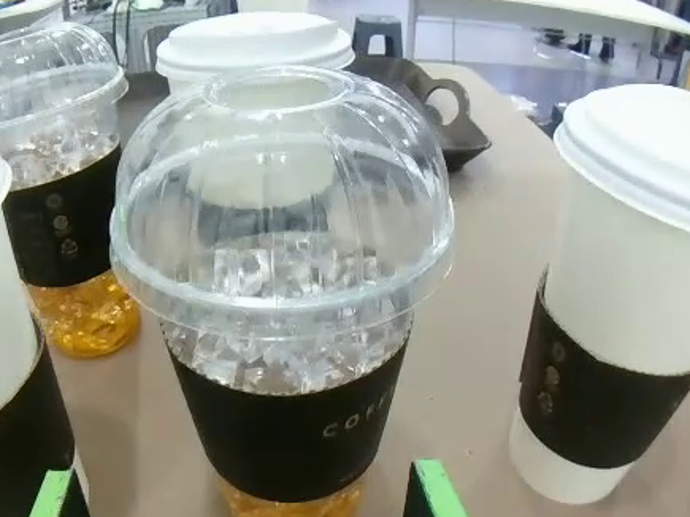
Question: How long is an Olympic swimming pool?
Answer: 50 metres

Question: The spot at (570,514) or the spot at (276,134), farther from camera? Answer in JSON.
Answer: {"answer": "spot at (570,514)"}

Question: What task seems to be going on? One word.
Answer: Grasping

Question: Range to the dome cup at (283,319) in m? Answer in JSON.
Answer: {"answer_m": 0.12}

Question: How far away from the viewer does the spot at (600,76) sit in m? Answer in JSON.
Answer: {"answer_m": 4.18}

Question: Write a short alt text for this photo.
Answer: Clear and white takeaway cups with dark sleeves stand on a table in front of a gripper.

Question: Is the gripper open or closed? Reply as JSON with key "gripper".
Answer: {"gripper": "open"}

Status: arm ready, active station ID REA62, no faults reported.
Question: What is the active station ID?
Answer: The active station ID is REA62.

Question: How far back from the lens is the spot at (195,149) in m? Answer in JSON.
Answer: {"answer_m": 0.12}

